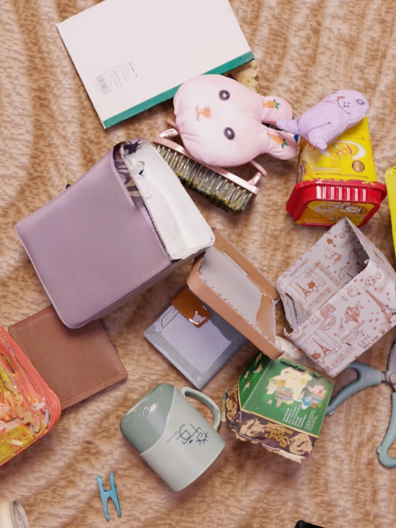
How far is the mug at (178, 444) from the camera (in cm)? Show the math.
Endpoints: (145, 394), (210, 466)
Actual span ≈ 11.6 cm
Apparent span = √((210 - 145)² + (466 - 394)²) = 97 px
Focal length ≈ 670 px
Depth = focal length × actual span / apparent span = 670 × 11.6 / 97 = 80.1 cm
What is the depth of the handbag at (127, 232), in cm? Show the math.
Endpoints: (38, 278), (183, 184)
Actual span ≈ 19.2 cm
Apparent span = √((183 - 38)² + (278 - 184)²) = 173 px
Depth = focal length × actual span / apparent span = 670 × 19.2 / 173 = 74.4 cm
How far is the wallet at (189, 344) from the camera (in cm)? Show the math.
Endpoints: (163, 312), (222, 367)
Actual span ≈ 10.2 cm
Apparent span = √((222 - 163)² + (367 - 312)²) = 81 px
Depth = focal length × actual span / apparent span = 670 × 10.2 / 81 = 84.4 cm
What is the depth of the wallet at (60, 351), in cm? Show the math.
Endpoints: (44, 308), (91, 396)
Actual span ≈ 12.0 cm
Apparent span = √((91 - 44)² + (396 - 308)²) = 100 px
Depth = focal length × actual span / apparent span = 670 × 12.0 / 100 = 80.4 cm
